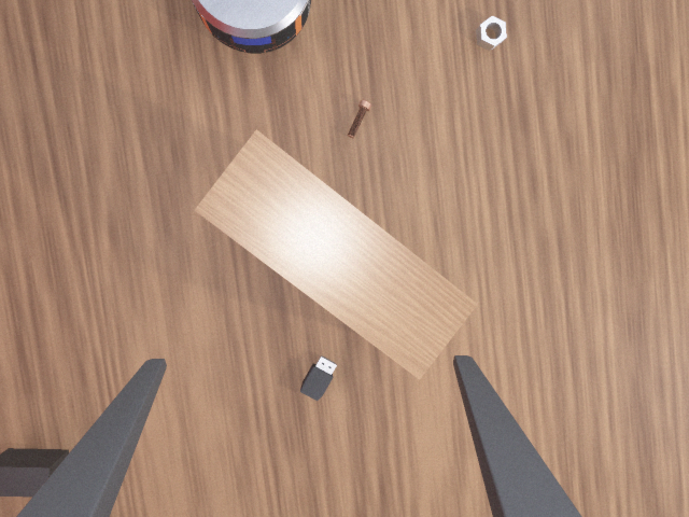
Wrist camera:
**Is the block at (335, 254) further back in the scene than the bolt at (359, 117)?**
no

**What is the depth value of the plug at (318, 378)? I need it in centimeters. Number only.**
34.3

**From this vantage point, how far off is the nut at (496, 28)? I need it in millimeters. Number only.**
342

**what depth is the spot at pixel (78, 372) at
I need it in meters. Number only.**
0.337

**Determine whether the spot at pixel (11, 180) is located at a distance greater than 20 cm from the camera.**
yes

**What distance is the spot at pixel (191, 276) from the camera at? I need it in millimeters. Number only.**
340

